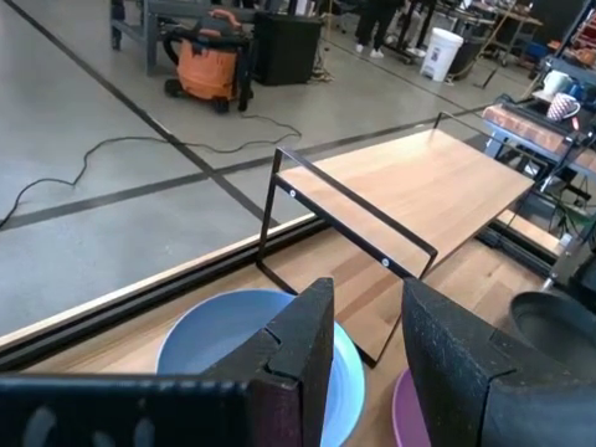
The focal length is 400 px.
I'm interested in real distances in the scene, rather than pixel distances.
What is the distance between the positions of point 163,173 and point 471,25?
169.22 inches

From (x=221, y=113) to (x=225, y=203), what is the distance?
3.827ft

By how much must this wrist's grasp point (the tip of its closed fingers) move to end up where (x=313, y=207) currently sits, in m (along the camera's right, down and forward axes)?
(-0.003, -0.036, 0.320)

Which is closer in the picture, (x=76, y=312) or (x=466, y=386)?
(x=466, y=386)

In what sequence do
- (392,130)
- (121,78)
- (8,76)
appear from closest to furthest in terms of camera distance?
(8,76) < (121,78) < (392,130)

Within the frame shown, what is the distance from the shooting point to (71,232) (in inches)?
68.37

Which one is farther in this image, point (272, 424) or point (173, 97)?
point (173, 97)

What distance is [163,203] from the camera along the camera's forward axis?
2.03m

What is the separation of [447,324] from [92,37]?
4.37 m

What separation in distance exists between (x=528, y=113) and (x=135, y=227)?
1765mm

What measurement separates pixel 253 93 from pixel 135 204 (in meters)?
1.91

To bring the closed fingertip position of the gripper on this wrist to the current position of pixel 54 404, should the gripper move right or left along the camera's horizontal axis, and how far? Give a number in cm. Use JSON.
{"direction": "left", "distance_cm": 4.2}

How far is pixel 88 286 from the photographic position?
5.040ft

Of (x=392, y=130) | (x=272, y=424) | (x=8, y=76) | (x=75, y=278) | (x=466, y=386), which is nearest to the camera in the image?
(x=272, y=424)

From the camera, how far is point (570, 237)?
782 mm

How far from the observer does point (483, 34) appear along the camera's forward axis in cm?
472.0

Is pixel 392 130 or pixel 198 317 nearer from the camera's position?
pixel 198 317

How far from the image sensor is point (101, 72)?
3118mm

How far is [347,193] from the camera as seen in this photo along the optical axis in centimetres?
41.2

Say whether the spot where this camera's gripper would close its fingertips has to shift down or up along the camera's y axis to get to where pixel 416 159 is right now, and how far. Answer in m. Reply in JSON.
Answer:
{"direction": "up", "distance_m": 0.115}

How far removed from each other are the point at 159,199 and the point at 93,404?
2.12 meters

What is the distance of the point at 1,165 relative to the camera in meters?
2.00

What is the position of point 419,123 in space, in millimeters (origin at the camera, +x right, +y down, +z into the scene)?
(1200, -989, 3888)

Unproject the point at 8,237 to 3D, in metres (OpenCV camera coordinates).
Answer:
(-1.112, 0.056, 1.650)

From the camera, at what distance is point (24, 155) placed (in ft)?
6.87

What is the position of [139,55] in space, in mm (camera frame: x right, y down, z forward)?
(-1369, -1466, 3641)

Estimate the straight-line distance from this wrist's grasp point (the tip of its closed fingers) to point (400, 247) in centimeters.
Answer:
29.7
